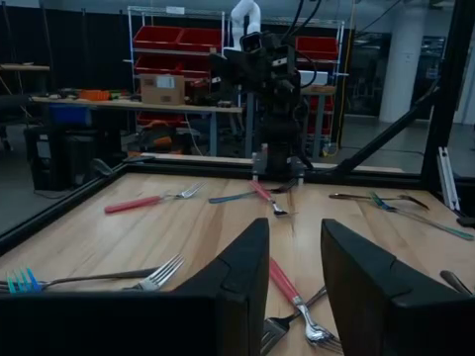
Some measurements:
Input: fingertips to the red-handled fork at 321,337, forward component along the gripper's pointing direction only?
Output: 14.7 cm
Input: does the gripper need to shift right to line up with the red-handled fork at 321,337
(yes/no)
Output: yes
Input: how much further does the gripper need to advance to be level with the blue fork at 24,285
Output: 20.1 cm
Input: how far left-right is the blue fork at 24,285 relative to the hand
Output: 29.5 cm left
Input: End effector frame, image vertical: up or down toward the blue fork at 24,285?
Output: down
